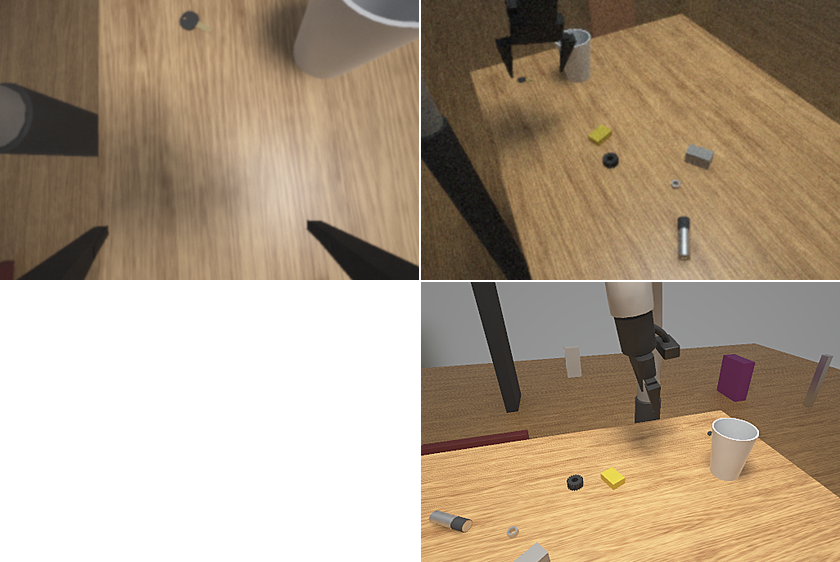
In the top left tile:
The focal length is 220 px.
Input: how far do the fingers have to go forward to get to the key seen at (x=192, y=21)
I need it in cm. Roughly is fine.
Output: 17 cm
